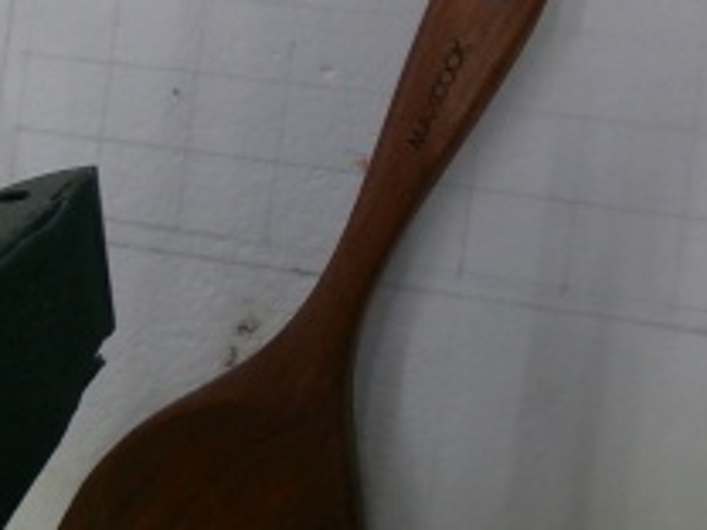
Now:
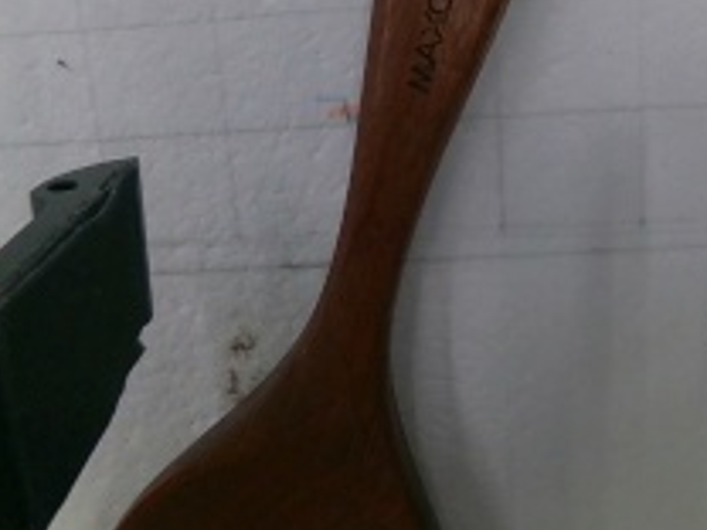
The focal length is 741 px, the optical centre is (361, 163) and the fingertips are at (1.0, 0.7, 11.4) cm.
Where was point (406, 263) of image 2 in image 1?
[379, 284]
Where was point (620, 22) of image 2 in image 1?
[570, 137]
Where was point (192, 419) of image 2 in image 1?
[193, 381]
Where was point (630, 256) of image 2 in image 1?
[550, 314]
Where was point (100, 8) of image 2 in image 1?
[212, 60]
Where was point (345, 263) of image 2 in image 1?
[336, 265]
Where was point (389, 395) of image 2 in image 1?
[346, 381]
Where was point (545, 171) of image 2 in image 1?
[499, 235]
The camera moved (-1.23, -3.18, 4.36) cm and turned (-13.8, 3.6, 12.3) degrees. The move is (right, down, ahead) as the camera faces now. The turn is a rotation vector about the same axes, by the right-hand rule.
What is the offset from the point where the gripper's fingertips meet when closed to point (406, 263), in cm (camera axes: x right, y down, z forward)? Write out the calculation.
Same point in image 1: (379, 284)
Lens distortion: small
With the camera's turn undone = (379, 284) rotated by (13.8, -3.6, -12.3) degrees = (339, 104)
Shift in y = 104 - 263 = -159 px
Pixels from centre = 104 - 163 = -59 px
Depth = (focal length * move down - pixels from centre * move ahead) / shift = (741 * (-3.18) - (-59) * 4.36) / (-159) = (-2356.38 - (-257.24)) / (-159) = -2099.14 / (-159) = 13.2 cm
Right of the camera = (x - centre x) * depth / focal length = (406 - 361) * 13.2 / 741 = 0.8 cm
Down from the camera = (y - centre y) * depth / focal length = (263 - 163) * 13.2 / 741 = 1.8 cm
Offset = (right, down, depth) - fingertips = (0.8, 1.8, 13.2) - (1.0, 0.7, 11.4) = (-0.2, 1.1, 1.8) cm
Would the fingertips close on that exact spot? maybe
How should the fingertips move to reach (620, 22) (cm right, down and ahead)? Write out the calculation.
Same point in image 1: (570, 137)
Lens distortion: small
With the camera's turn undone = (570, 137) rotated by (13.8, -3.6, -12.3) degrees = (499, -85)
Shift in x = 499 - 620 = -121 px
Pixels from centre = 499 - 361 = 138 px
Depth = (focal length * move right - pixels from centre * move ahead) / shift = (741 * (-1.23) - 138 * 4.36) / (-121) = (-911.43 - 601.68) / (-121) = -1513.11 / (-121) = 12.5 cm
Right of the camera = (x - centre x) * depth / focal length = (620 - 361) * 12.5 / 741 = 4.4 cm
Down from the camera = (y - centre y) * depth / focal length = (22 - 163) * 12.5 / 741 = -2.4 cm
Offset = (right, down, depth) - fingertips = (4.4, -2.4, 12.5) - (1.0, 0.7, 11.4) = (3.4, -3.1, 1.1) cm
Would the fingertips close on that exact spot? no
